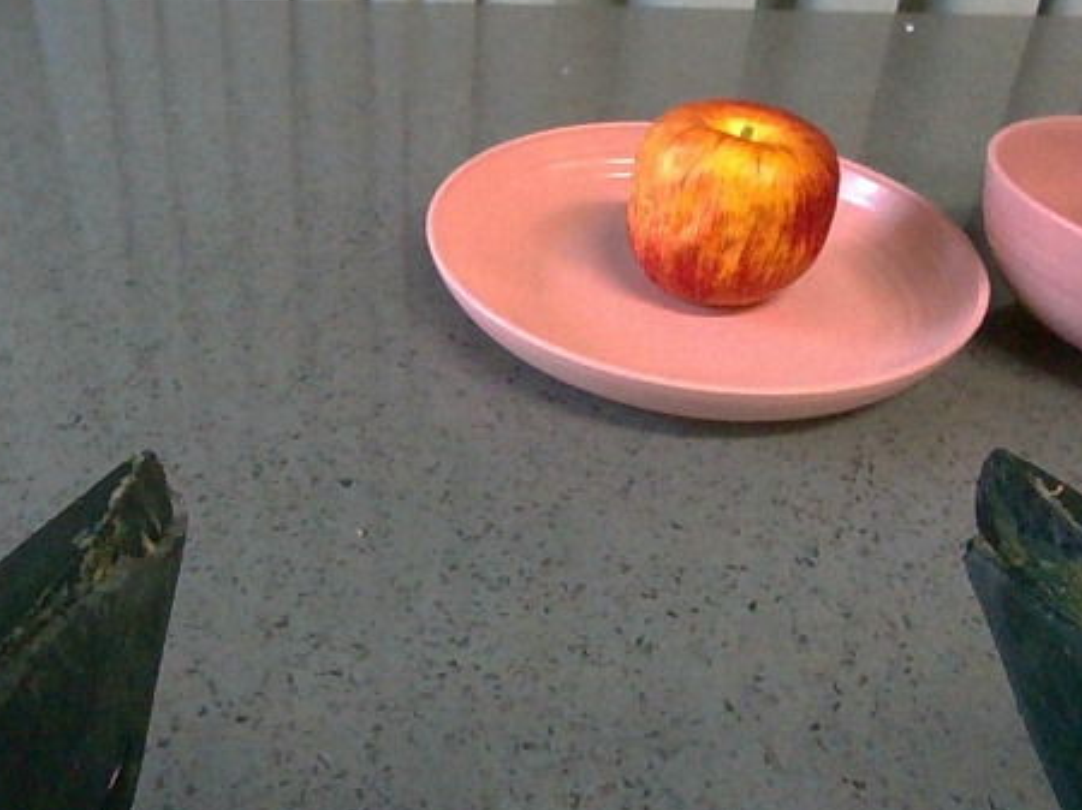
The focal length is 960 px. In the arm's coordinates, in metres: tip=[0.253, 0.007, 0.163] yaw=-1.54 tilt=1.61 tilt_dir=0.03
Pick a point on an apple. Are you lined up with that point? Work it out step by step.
Apple: pixel (734, 205)
Going straight down, the gripper lands: below the image
Error right in the image: about 0.077 m
Error up in the image: about 0.194 m
Image right, in the arm's axes = (cos(yaw), sin(yaw)) = (cos(-1.54), sin(-1.54)) = (0.031, -1.000)
Image up, in the arm's axes = (-sin(yaw), cos(yaw)) = (1.000, 0.031)
Move = error right * image right + error up * image up = 0.077 * (0.031, -1.000) + 0.194 * (1.000, 0.031) = (0.196, -0.071) m
Goal = tip + move = (0.253, 0.007) + (0.196, -0.071) = (0.449, -0.064) m
Distance to move = sqrt(0.196^2 + (-0.071)^2) = 0.208 m
Lined up (within 0.02 m)? 0.208 >= 0.02, so no
